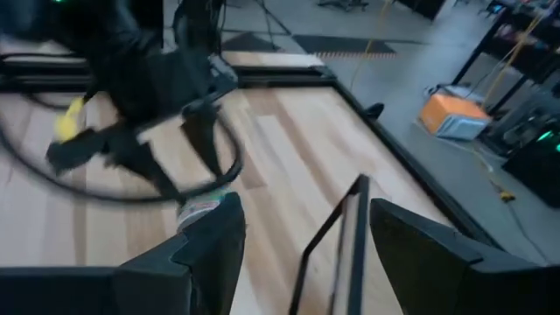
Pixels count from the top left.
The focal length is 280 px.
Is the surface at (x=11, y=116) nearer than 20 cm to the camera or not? Nope.
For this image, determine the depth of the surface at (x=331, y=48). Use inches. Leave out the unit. 130.1
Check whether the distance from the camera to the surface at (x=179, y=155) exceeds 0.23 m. Yep.
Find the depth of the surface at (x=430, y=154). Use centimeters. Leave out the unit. 230.5
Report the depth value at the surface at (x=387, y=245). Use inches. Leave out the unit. 3.5
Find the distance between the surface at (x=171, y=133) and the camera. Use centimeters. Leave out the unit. 51.4
